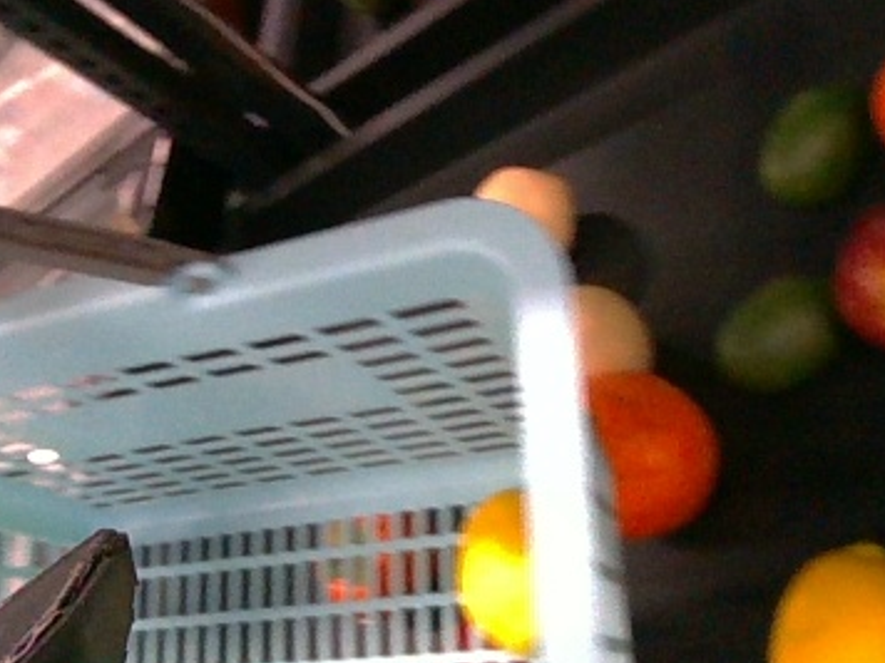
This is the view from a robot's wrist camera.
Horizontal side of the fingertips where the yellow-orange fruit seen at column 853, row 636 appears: right
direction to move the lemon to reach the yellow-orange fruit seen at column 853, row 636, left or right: right
